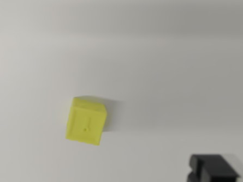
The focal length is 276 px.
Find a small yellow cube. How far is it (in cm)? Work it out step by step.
Pixel: (87, 121)
Opposite edges: (82, 142), (91, 99)
Span in the image = √((91 − 82)² + (142 − 99)²) = 44 px
Actual span ≈ 7.2 cm
Depth = focal length × actual span / span in the image = 276 × 7.2 / 44 = 45.2 cm
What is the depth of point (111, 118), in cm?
47.4
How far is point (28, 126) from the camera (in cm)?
47.4
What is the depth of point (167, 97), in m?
0.47
